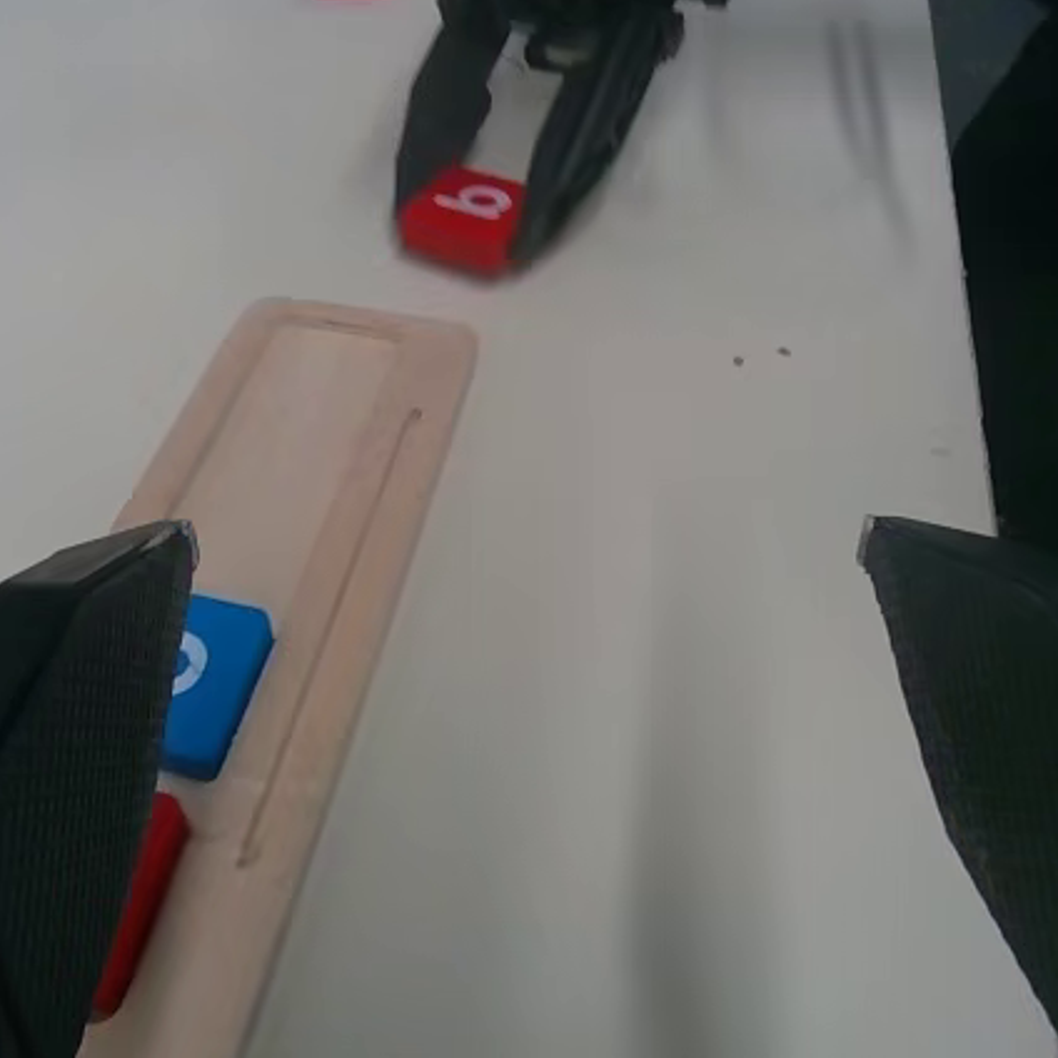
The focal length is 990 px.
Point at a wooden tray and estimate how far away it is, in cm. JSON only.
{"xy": [310, 440], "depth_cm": 21.8}
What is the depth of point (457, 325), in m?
0.244
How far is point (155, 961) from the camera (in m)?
0.145
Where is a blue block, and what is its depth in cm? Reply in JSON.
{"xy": [228, 645], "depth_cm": 17.5}
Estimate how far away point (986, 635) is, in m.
0.083
